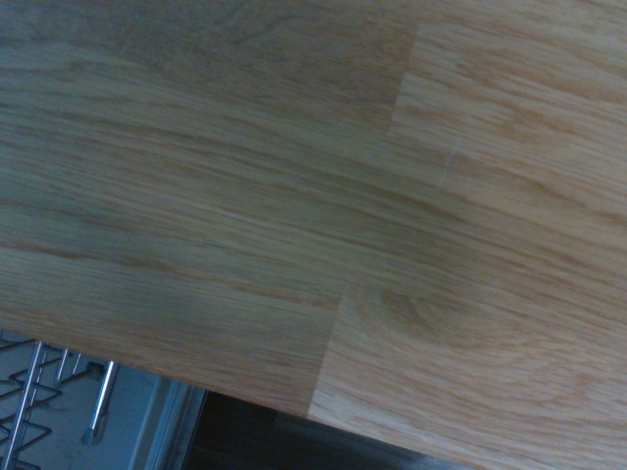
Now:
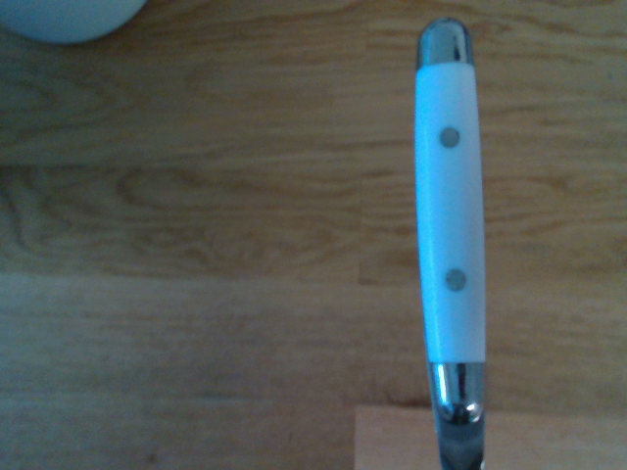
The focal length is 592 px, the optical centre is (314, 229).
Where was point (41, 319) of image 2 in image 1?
out of view
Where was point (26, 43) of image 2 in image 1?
out of view
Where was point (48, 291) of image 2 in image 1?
out of view
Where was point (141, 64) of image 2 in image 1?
out of view
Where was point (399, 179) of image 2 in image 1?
out of view
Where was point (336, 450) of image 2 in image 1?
out of view
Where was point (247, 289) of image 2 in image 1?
out of view
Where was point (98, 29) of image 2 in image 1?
out of view
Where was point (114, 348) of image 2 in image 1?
out of view
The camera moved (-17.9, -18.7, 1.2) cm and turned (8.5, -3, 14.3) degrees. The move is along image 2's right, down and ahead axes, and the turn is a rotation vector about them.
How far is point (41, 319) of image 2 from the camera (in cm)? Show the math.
In image 1: out of view, so can't triangulate
Depth by eye ≈ 25.5 cm
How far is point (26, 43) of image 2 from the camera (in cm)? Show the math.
In image 1: out of view, so can't triangulate
Depth by eye ≈ 28.0 cm
